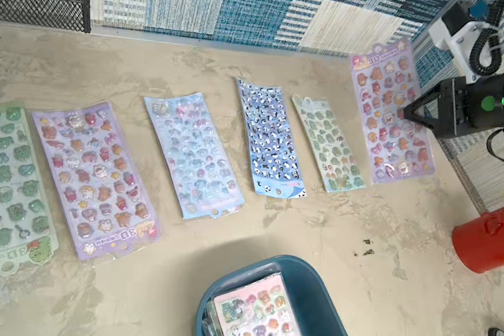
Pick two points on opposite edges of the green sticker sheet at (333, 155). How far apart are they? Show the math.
Actual span ~ 18.7 cm
Edges: (312, 99), (347, 191)
Apparent span = sqrt((347 - 312)**2 + (191 - 99)**2) = 98 px
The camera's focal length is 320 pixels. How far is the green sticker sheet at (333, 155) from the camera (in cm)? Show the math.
Distance = focal length * actual span / apparent span = 320 * 18.7 / 98 = 61.1 cm
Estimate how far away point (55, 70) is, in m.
0.443
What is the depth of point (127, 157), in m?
0.423
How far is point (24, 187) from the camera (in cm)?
35.8
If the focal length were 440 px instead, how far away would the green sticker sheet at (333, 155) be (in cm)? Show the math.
Distance = focal length * actual span / apparent span = 440 * 18.7 / 98 = 84.0 cm
